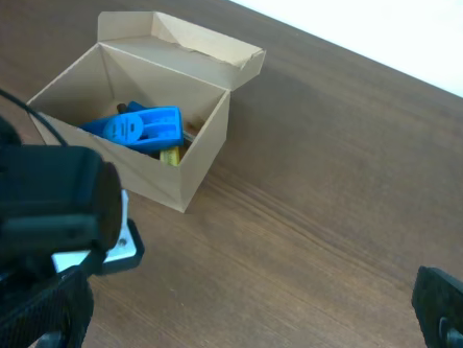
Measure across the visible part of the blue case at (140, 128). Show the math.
Physical size ≈ 12.2 cm
Endpoints: (89, 123), (181, 132)
Apparent size = √((181 − 89)² + (132 − 123)²) = 92 px
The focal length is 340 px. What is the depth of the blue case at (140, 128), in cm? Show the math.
Depth = focal length × physical size / apparent size = 340 × 12.2 / 92 = 45.1 cm
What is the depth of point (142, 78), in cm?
46.4
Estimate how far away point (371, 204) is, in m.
0.471
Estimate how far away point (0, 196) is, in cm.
16.9
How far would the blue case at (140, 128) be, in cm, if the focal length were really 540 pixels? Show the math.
Depth = focal length × physical size / apparent size = 540 × 12.2 / 92 = 71.6 cm
